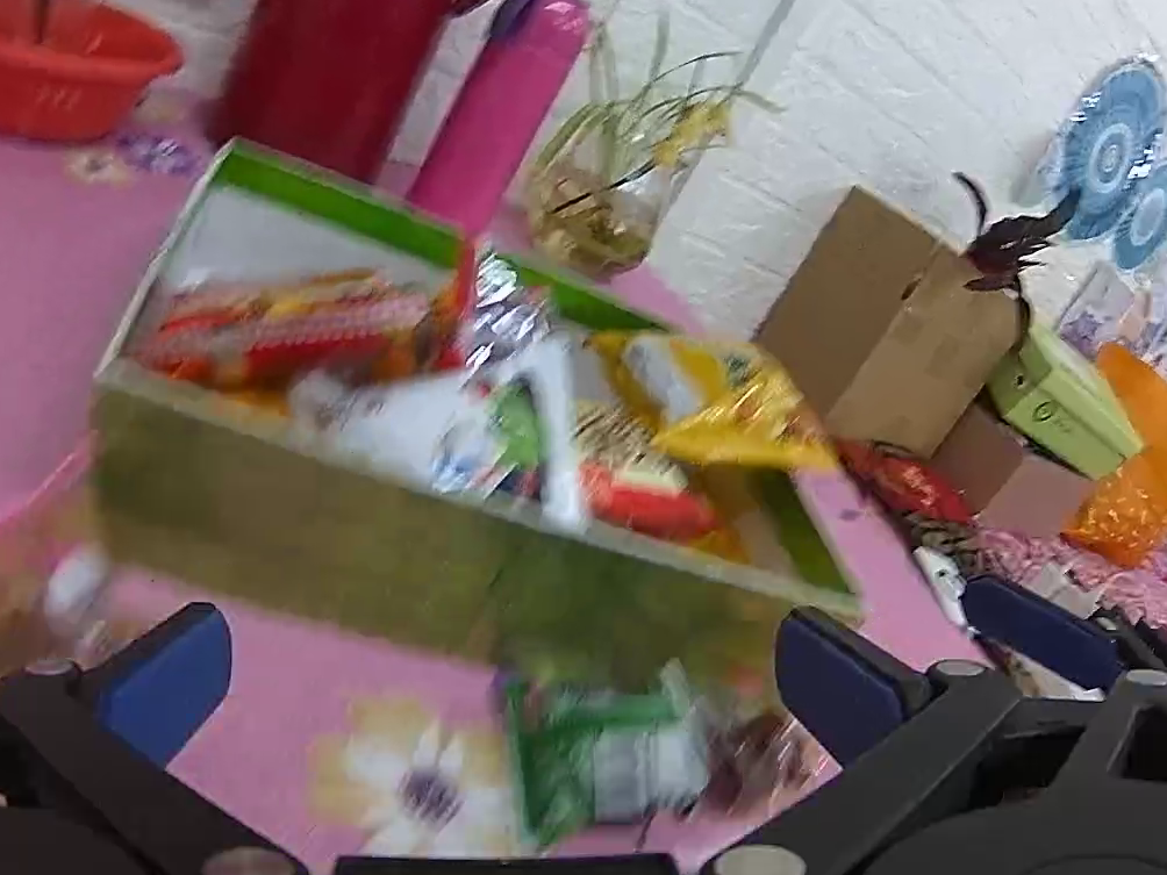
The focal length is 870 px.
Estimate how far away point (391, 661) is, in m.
0.269
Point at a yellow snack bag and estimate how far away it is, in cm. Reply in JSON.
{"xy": [718, 406], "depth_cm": 34.5}
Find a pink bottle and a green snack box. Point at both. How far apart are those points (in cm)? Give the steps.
Pink bottle: at (538, 33), depth: about 52.2 cm
Green snack box: at (1042, 389), depth: about 91.7 cm
Gap in the image plane: about 67.3 cm
Depth gap = 91.7 - 52.2 = 39.5 cm
Straight-line distance = sqrt(gap in the image plane^2 + depth gap^2) = sqrt(67.3^2 + 39.5^2) = 78.0 cm
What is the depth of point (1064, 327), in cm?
121.9
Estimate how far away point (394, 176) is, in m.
0.676
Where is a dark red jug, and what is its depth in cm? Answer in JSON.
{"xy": [357, 1], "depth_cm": 51.1}
